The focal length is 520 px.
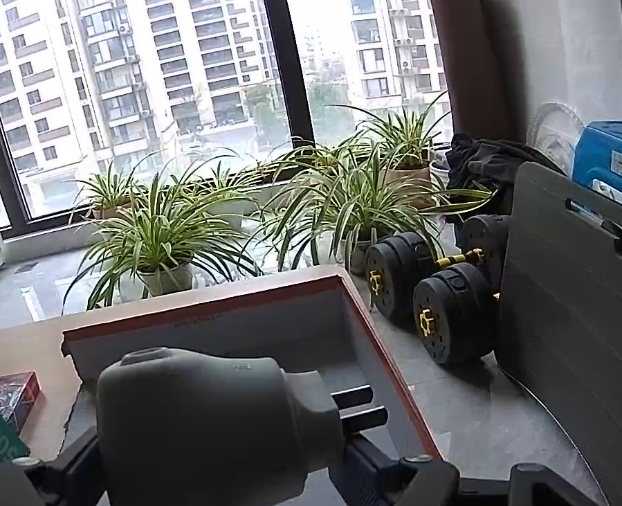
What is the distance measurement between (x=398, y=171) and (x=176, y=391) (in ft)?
5.098

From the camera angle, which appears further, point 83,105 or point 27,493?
point 83,105

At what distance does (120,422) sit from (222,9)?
1890 mm

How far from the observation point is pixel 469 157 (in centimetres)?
136.5

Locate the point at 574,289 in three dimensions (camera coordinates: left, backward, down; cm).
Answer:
(-39.3, -69.4, 4.2)

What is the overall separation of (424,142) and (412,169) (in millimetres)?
115

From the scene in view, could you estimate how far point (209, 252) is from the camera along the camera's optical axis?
1248 mm

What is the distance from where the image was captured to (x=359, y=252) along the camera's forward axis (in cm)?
124.0

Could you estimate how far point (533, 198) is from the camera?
0.792m

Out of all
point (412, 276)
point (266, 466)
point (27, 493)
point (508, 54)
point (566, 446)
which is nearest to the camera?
point (27, 493)

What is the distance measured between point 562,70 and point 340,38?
2.745 ft

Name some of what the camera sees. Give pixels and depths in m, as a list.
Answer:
- white plug-in diffuser [207,451]: 0.102 m

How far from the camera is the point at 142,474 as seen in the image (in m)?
0.099

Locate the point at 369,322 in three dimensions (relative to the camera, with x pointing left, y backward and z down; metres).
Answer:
(-0.038, -0.332, 0.044)

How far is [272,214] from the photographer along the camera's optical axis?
1.766 m

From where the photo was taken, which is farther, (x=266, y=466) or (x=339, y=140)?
(x=339, y=140)

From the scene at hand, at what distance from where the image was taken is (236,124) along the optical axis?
1.892 metres

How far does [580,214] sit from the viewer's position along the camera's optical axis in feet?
2.221
